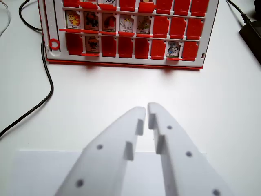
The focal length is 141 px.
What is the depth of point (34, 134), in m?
0.22
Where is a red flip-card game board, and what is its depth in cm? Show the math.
Location: (122, 61)
Endpoints: (43, 34), (211, 34)
Size in pixels = 211 − 43 = 168 px
Physical size ≈ 30.4 cm
Distance = focal length × physical size ÷ size in pixels = 141 × 30.4 ÷ 168 = 25.5 cm
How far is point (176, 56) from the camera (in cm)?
28.5
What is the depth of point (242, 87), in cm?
28.4
